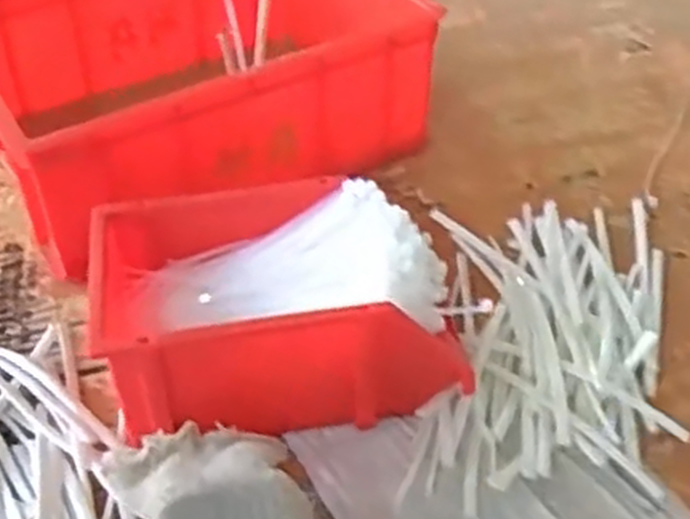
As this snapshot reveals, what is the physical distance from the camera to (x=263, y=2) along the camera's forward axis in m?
0.835

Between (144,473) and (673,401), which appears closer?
(144,473)

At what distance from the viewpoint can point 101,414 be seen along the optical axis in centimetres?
67.5

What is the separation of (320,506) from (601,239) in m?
0.356

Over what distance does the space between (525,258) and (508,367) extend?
0.442ft

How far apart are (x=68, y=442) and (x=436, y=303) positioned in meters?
0.271

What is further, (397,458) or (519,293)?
(519,293)

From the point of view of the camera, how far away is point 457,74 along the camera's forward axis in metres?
1.015

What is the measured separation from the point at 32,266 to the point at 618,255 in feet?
1.647

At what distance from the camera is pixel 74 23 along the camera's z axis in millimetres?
924

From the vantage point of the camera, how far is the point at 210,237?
67.6 centimetres

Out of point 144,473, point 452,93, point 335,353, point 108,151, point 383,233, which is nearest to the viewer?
point 144,473

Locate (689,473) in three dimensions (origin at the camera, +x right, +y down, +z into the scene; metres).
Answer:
(0.223, 0.139, 0.613)

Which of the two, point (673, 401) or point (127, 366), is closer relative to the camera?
point (127, 366)

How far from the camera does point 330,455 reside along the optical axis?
2.057 ft

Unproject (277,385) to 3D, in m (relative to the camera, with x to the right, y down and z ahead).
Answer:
(-0.045, 0.083, 0.599)

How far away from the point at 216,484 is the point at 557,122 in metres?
0.598

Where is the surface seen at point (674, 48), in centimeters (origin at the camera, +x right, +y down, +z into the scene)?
(38.0, -24.4, 107.2)

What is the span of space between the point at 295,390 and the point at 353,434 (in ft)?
0.204

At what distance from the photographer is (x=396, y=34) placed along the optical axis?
0.813 m

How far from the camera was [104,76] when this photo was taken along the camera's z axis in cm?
98.5

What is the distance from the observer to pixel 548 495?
0.593 m

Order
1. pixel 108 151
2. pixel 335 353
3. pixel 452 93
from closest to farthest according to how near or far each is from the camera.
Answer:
pixel 335 353
pixel 108 151
pixel 452 93
